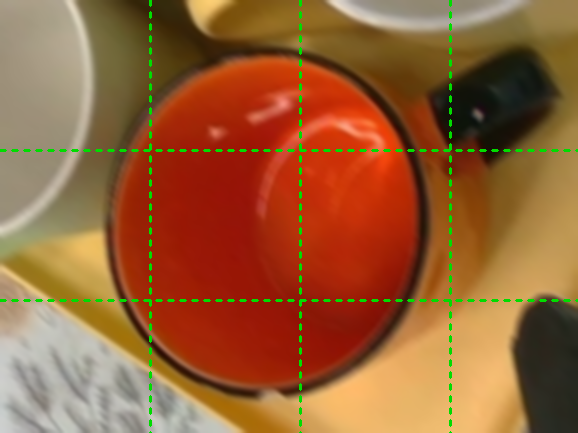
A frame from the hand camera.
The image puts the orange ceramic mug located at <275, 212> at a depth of 31.9 centimeters.
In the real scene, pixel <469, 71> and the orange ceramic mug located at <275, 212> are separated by 10.6 centimeters, point to point.
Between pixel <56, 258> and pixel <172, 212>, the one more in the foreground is pixel <172, 212>.
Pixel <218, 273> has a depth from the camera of 29.1 centimeters.
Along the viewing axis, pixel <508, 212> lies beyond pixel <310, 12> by 4.3 centimeters.
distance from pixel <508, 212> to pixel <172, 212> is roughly 10.5 centimeters
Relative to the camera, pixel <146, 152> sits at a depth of 25.4 centimeters.
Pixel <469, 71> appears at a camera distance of 23.0 centimeters.
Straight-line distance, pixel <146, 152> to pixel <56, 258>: 12.7 centimeters.
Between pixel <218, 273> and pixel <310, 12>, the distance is 8.5 centimeters.
